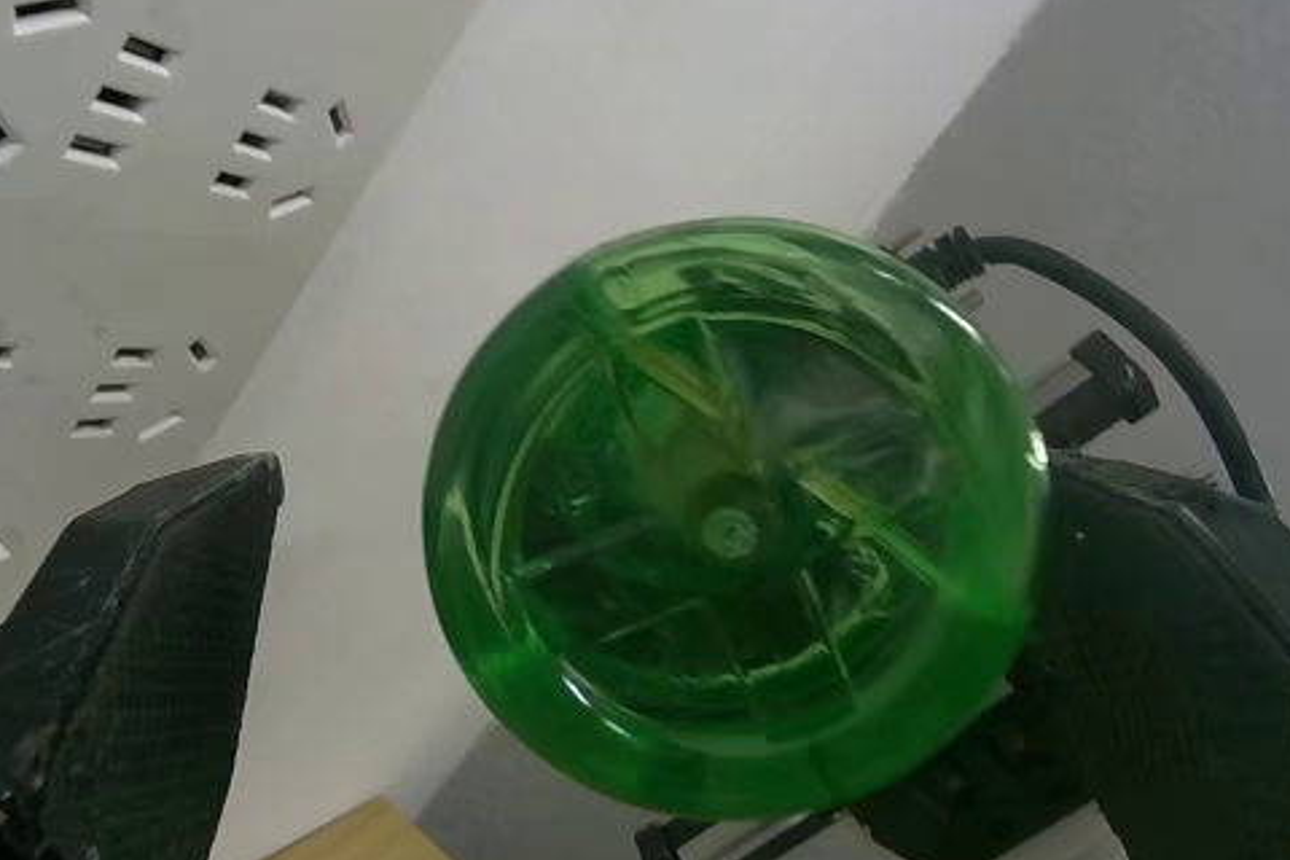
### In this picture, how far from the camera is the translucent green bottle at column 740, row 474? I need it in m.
about 0.100 metres

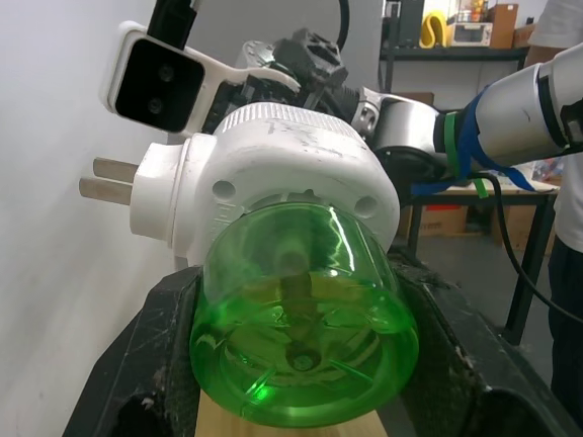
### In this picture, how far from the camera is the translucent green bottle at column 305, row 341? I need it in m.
about 0.074 metres

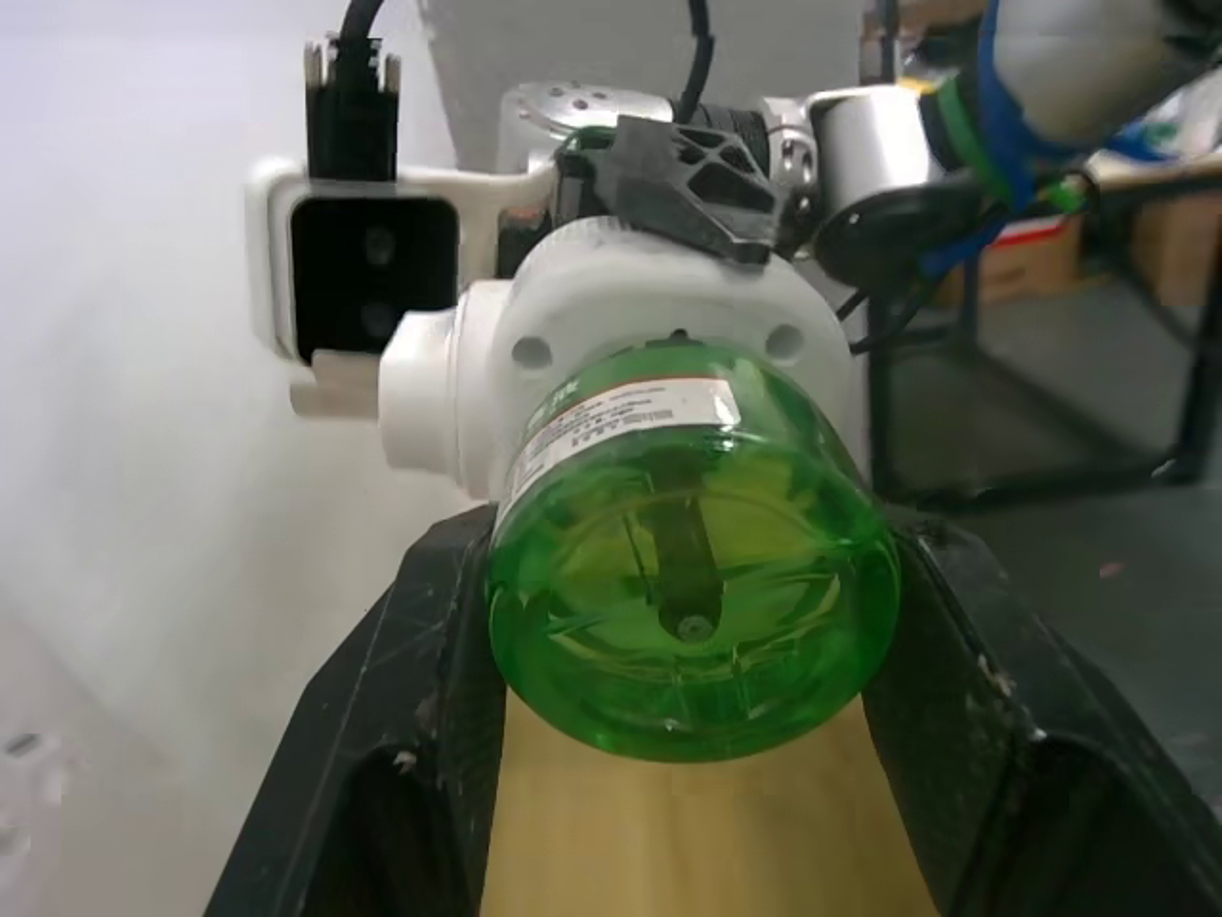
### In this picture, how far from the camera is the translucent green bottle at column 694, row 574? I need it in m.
about 0.073 metres

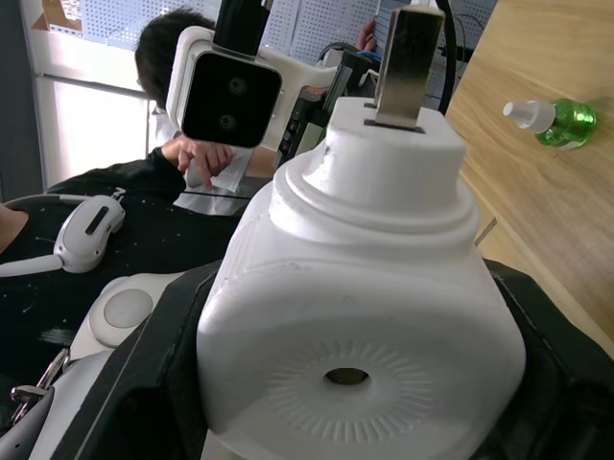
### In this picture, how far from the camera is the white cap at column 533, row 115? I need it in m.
about 0.348 metres

